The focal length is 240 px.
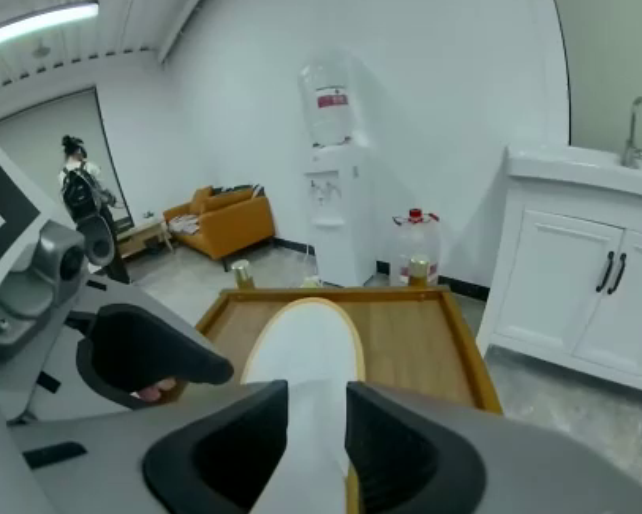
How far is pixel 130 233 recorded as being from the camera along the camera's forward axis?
104.71 inches

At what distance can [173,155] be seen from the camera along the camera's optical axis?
10.141 ft

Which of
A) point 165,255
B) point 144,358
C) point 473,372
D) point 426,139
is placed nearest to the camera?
point 144,358

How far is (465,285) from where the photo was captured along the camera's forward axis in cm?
119.7

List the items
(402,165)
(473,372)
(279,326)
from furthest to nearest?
(402,165)
(279,326)
(473,372)

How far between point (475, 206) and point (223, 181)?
2.555 metres

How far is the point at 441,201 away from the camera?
112.3 cm

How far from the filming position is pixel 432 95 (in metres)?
0.933

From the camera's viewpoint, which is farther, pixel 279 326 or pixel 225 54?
pixel 225 54

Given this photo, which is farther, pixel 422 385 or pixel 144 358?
pixel 422 385

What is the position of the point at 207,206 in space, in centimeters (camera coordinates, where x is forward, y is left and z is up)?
(189.0, 95.6, 43.5)

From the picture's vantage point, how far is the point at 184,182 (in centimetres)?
330.1

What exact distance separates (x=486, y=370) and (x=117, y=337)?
0.258m

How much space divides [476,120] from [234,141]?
207.4 centimetres

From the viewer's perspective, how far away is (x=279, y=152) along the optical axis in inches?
70.87

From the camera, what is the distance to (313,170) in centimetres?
125.2

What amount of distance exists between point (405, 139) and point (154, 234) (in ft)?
10.574

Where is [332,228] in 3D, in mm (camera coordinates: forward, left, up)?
(1365, -69, 165)

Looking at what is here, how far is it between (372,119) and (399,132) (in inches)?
6.78

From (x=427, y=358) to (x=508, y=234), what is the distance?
0.604 m

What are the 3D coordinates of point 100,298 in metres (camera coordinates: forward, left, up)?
(0.108, 0.128, -0.023)

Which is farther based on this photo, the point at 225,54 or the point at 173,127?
the point at 173,127

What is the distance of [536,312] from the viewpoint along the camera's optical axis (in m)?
0.579
